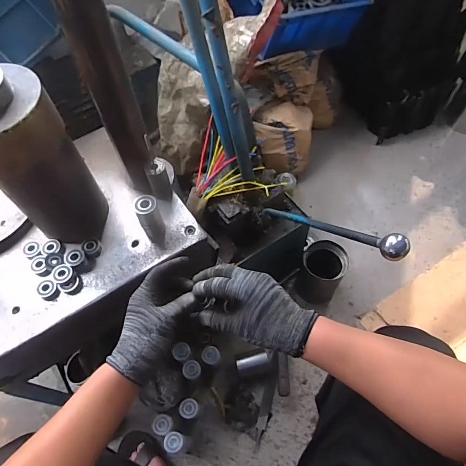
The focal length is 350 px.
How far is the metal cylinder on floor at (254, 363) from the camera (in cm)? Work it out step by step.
Edges: (236, 367), (272, 356)
Actual span ≈ 10.0 cm
Apparent span = sqrt((272 - 236)^2 + (367 - 356)^2) = 38 px
Distance = focal length * actual span / apparent span = 350 * 10.0 / 38 = 92.1 cm
